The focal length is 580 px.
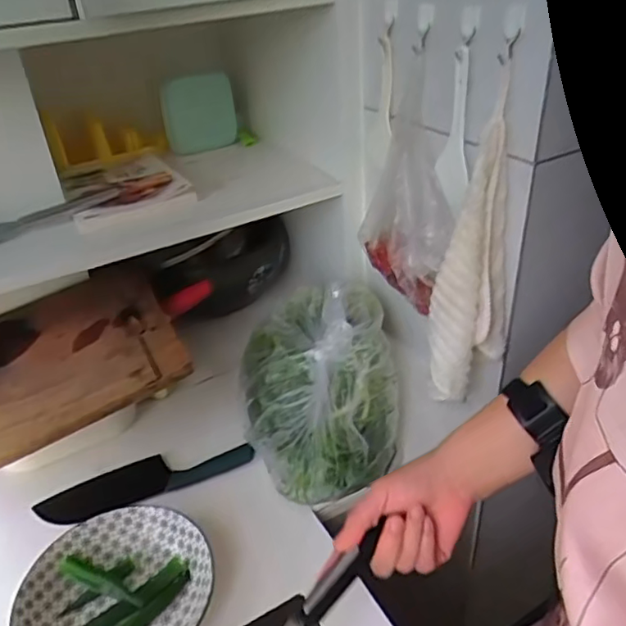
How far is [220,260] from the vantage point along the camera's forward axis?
104.8 centimetres

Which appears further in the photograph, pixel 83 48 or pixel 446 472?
pixel 83 48

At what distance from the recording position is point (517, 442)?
0.520m

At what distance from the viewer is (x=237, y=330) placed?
1.144 m

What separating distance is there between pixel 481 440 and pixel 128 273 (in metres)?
0.614

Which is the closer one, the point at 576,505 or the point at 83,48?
the point at 576,505

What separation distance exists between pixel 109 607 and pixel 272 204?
571mm

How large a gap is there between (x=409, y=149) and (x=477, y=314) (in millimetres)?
239

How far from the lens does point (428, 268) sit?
772mm

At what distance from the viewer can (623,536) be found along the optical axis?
278 mm

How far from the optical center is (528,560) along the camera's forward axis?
4.417 feet

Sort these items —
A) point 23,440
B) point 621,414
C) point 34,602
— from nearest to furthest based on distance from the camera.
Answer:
point 621,414, point 34,602, point 23,440

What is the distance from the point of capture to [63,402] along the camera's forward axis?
73.2 cm

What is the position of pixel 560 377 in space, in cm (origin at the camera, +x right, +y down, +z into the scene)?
(21.4, 5.6, 50.5)

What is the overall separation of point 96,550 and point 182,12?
0.622m

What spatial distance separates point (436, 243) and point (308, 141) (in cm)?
28.9

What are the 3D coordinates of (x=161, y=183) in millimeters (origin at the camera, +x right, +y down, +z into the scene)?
(-242, -206, 934)

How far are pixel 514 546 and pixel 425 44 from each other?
1117 millimetres

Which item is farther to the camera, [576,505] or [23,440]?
[23,440]

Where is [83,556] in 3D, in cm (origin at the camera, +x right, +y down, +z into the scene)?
(-26.1, 27.7, 66.4)

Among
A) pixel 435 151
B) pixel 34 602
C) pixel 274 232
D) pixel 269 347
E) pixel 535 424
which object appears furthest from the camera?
pixel 274 232

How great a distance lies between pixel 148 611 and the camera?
2.004ft

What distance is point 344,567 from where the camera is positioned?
0.497 meters
